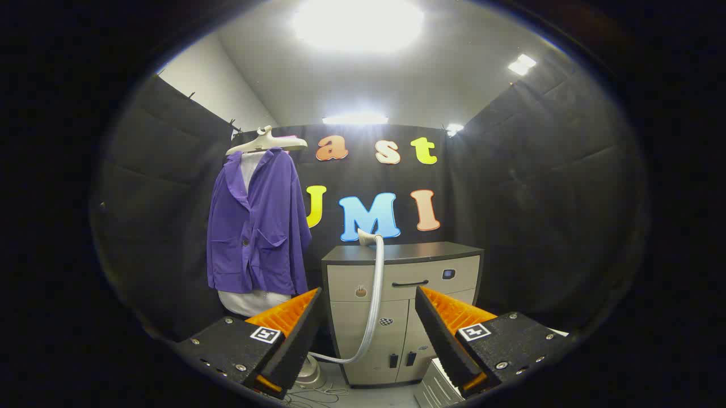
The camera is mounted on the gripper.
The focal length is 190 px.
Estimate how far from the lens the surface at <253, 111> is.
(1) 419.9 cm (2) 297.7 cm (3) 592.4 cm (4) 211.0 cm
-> 4
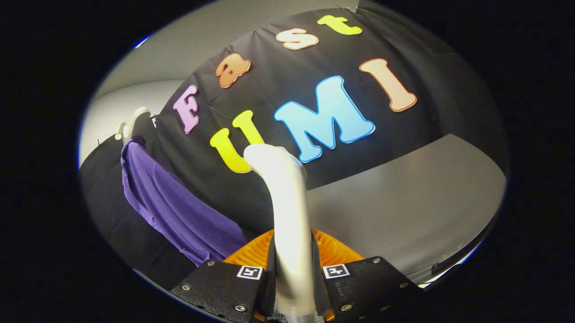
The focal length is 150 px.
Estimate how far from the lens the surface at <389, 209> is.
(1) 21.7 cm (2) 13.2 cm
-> 1
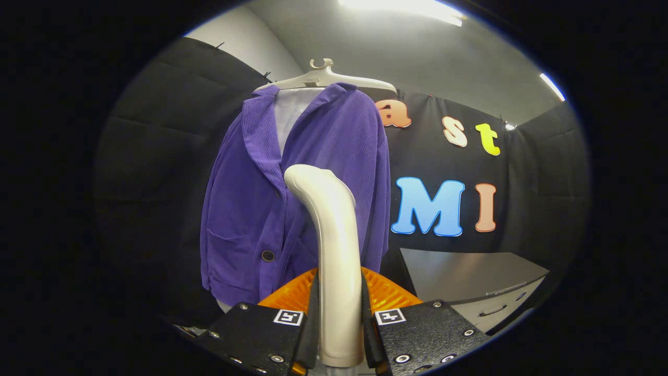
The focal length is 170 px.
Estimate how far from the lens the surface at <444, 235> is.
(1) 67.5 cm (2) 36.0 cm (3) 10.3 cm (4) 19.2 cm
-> 1
